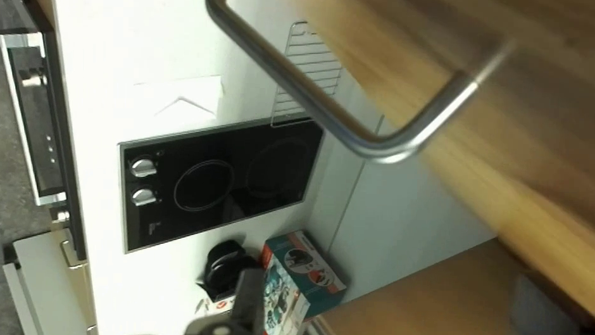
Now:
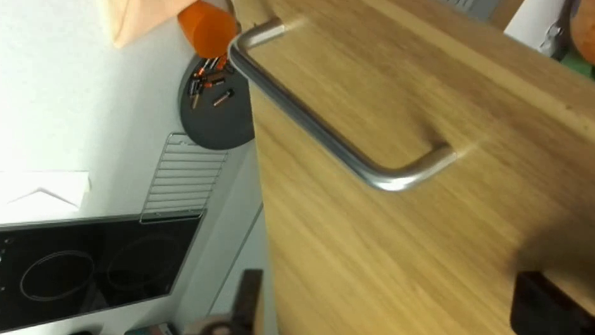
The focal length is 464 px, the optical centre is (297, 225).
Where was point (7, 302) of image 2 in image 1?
[165, 213]
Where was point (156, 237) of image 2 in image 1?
[286, 141]
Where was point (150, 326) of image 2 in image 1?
[287, 234]
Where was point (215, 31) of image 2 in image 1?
out of view
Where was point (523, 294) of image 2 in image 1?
on the gripper
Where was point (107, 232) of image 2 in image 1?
[243, 138]
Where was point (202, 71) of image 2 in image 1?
out of view
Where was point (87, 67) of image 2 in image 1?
out of view
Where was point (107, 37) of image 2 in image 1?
out of view
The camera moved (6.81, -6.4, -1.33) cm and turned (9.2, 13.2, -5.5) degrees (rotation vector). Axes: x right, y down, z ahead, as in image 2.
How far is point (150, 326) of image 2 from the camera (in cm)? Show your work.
In image 1: (287, 234)
Lens distortion: small
With the camera's turn undone = (287, 234) rotated by (-9.2, -13.2, 5.5) degrees = (172, 305)
Shift in x = 172 - 150 = 22 px
Pixels from centre = 172 - 297 = -125 px
Depth = (focal length * move right - pixels from centre * move ahead) / shift = (464 * 6.81 - (-125) * (-1.33)) / 22 = (3159.84 - 166.25) / 22 = 2993.59 / 22 = 136.1 cm
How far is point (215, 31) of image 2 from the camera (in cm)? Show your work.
In image 1: out of view, so can't triangulate
Depth ~ 73.7 cm
